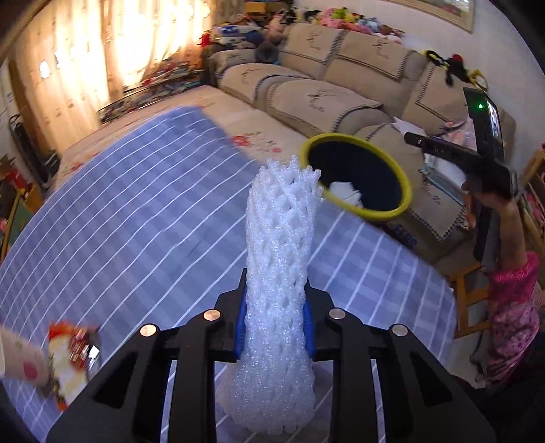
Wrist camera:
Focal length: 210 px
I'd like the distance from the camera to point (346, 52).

1.17 m

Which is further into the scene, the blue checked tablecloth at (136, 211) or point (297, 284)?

the blue checked tablecloth at (136, 211)

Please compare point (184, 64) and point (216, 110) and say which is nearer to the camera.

point (216, 110)

